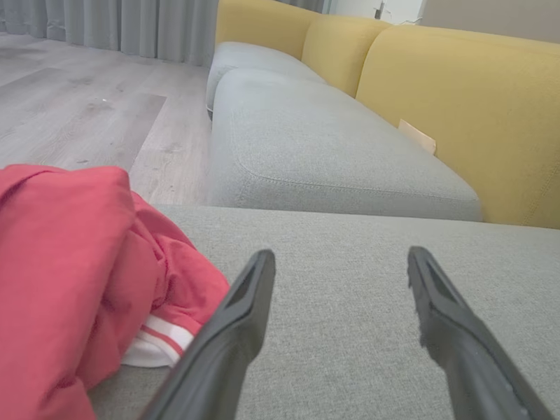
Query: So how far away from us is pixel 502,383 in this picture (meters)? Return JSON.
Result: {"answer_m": 0.053}
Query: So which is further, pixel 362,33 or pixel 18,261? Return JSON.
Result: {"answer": "pixel 362,33"}
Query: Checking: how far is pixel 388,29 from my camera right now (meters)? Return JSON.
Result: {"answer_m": 1.420}
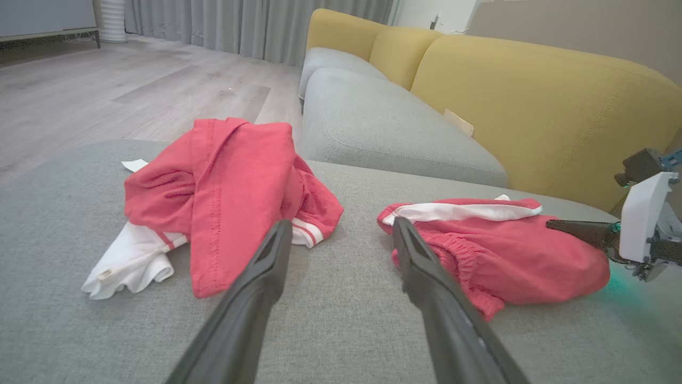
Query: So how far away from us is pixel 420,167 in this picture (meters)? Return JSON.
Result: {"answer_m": 0.654}
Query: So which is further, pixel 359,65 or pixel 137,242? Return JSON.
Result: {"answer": "pixel 359,65"}
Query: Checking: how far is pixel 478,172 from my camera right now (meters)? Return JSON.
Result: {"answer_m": 0.693}
